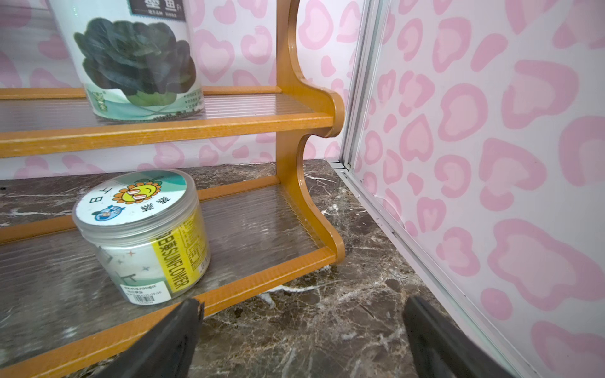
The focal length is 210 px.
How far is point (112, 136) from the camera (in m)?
0.13
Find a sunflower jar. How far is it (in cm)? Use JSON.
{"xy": [137, 215], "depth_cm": 15.6}
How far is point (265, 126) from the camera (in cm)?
17.4
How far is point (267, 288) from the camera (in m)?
0.21
